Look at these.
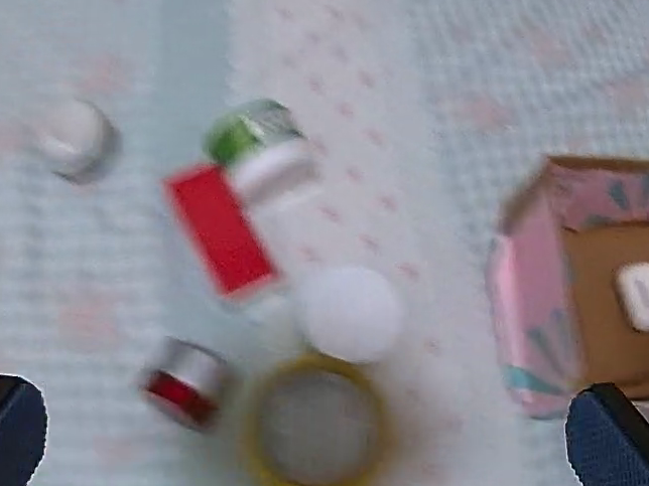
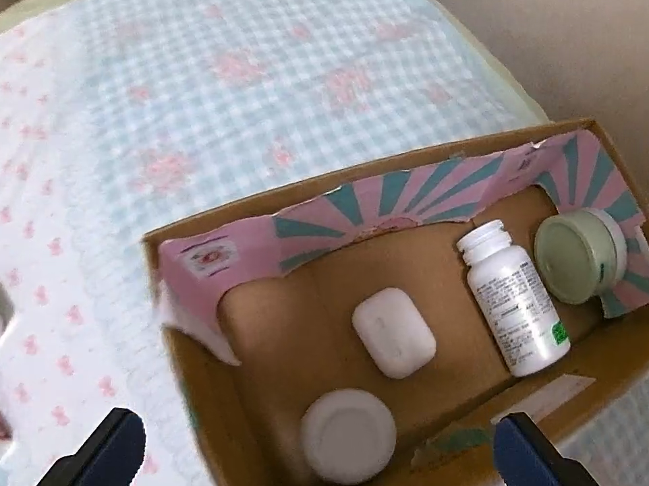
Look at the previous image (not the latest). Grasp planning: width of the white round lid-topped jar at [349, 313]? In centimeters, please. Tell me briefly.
Around 7 cm across.
